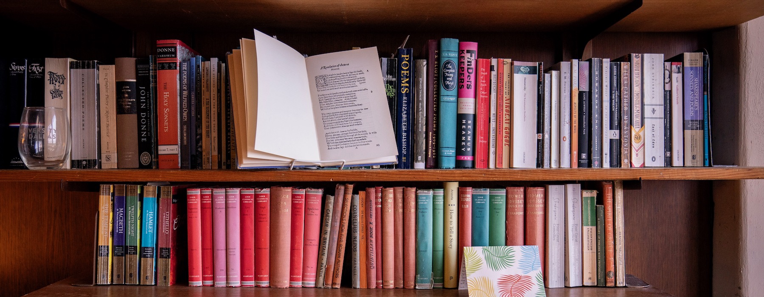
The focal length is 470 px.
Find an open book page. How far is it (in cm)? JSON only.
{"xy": [282, 102], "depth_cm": 82.7}
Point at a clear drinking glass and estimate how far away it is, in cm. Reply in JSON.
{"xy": [43, 137], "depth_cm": 82.9}
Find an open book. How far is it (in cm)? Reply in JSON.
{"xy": [308, 107], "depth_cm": 86.8}
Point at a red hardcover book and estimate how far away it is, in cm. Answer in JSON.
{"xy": [169, 99], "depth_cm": 85.6}
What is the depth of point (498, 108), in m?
0.862
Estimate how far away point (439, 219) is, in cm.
87.2
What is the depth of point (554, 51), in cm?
102.2
